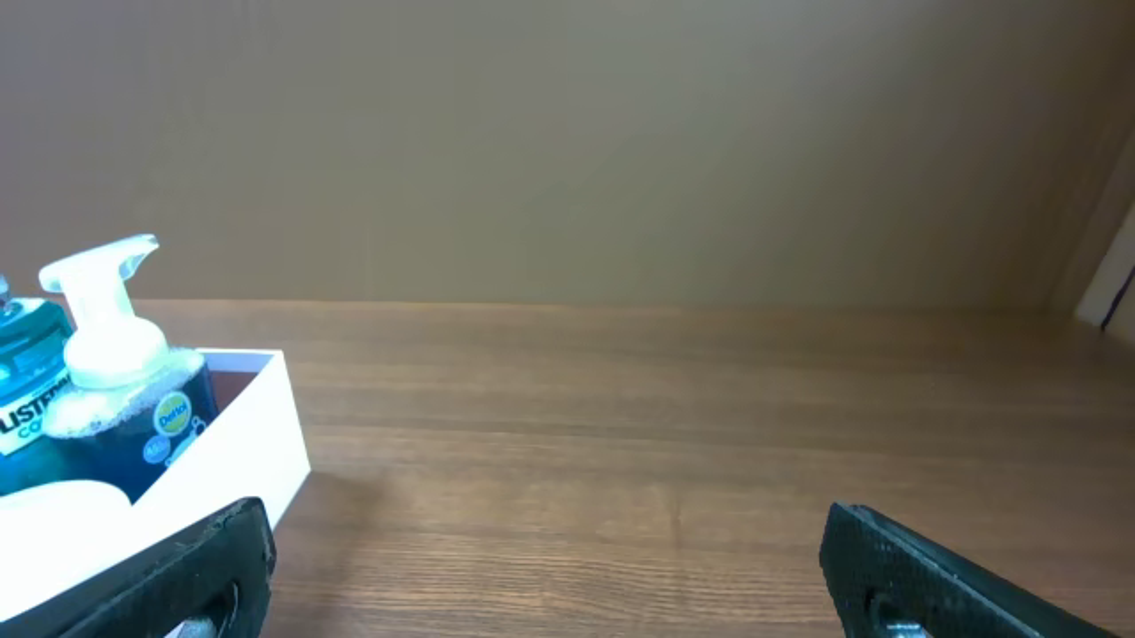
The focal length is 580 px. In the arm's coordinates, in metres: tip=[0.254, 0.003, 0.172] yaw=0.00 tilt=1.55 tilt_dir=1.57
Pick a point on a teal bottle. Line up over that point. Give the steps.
Teal bottle: pixel (32, 319)
Spot straight below the gripper: below the picture
Error right in the picture: about -0.279 m
Error up in the picture: about 0.200 m
Picture right, in the arm's axes = (cos(yaw), sin(yaw)) = (cos(0.00), sin(0.00)) = (1.000, 0.000)
Picture up, in the arm's axes = (-sin(yaw), cos(yaw)) = (0.000, 1.000)
Move = error right * picture right + error up * picture up = -0.279 * (1.000, 0.000) + 0.200 * (0.000, 1.000) = (-0.279, 0.200) m
Goal = tip + move = (0.254, 0.003) + (-0.279, 0.200) = (-0.025, 0.203) m
Length of the move = sqrt((-0.279)^2 + 0.200^2) = 0.343 m
Lined up before the move (within 0.02 m)? 0.343 >= 0.02, so no
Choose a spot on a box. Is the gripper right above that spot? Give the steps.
Box: pixel (80, 529)
Spot straight below the gripper: below the picture
Error right in the picture: about -0.197 m
Error up in the picture: about 0.103 m
Picture right, in the arm's axes = (cos(yaw), sin(yaw)) = (cos(0.00), sin(0.00)) = (1.000, 0.000)
Picture up, in the arm's axes = (-sin(yaw), cos(yaw)) = (0.000, 1.000)
Move = error right * picture right + error up * picture up = -0.197 * (1.000, 0.000) + 0.103 * (0.000, 1.000) = (-0.197, 0.103) m
Goal = tip + move = (0.254, 0.003) + (-0.197, 0.103) = (0.057, 0.106) m
Length of the move = sqrt((-0.197)^2 + 0.103^2) = 0.222 m
Lined up (within 0.02 m)? 0.222 >= 0.02, so no
